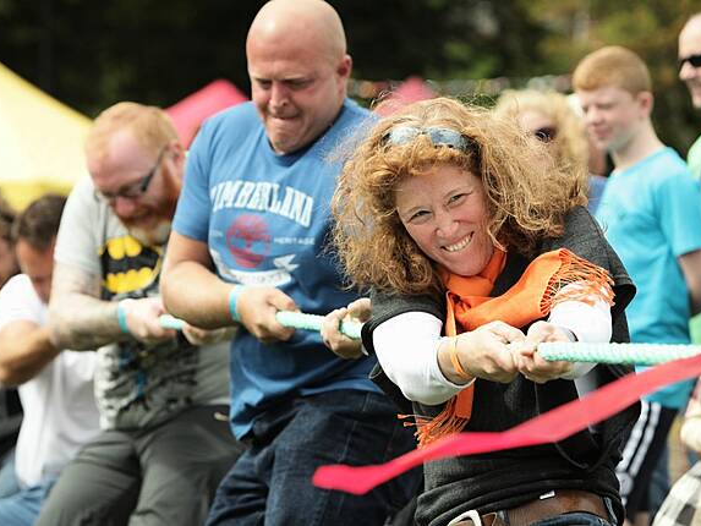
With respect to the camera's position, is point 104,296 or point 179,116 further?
point 179,116

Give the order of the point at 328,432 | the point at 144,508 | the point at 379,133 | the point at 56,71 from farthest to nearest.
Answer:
the point at 56,71
the point at 144,508
the point at 328,432
the point at 379,133

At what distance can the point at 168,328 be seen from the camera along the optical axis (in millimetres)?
7831

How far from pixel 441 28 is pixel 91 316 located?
26930mm

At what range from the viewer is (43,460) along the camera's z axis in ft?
31.5

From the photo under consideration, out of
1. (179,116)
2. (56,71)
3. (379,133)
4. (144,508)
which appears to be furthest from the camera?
(56,71)

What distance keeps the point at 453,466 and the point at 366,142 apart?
81cm

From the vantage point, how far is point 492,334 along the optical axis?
4755 mm

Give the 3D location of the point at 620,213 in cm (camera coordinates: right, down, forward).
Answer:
(109, -20, 939)

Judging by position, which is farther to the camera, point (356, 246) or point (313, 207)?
point (313, 207)

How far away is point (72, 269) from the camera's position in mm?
8416

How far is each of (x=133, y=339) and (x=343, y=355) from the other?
2397mm

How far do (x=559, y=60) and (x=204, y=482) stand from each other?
2756cm

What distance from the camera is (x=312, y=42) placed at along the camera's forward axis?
6822mm

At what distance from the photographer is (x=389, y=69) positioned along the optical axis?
109 feet

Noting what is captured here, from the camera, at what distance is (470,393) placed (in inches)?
205

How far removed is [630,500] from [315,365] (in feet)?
8.94

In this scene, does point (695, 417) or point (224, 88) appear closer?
point (695, 417)

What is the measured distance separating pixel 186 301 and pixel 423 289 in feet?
6.23

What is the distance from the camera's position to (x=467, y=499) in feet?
17.1

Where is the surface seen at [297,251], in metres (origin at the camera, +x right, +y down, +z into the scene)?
(-0.15, -0.03, 6.75)

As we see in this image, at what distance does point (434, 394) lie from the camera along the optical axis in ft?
16.6

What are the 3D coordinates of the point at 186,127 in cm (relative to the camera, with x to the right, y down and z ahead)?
(-123, -102, 1754)
